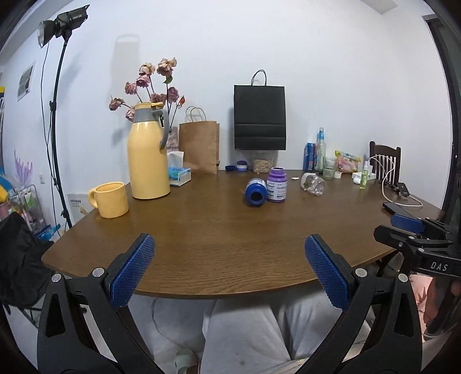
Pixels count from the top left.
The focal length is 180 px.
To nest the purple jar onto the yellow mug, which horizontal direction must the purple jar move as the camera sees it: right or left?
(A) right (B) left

(B)

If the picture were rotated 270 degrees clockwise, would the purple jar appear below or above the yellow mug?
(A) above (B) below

(A)

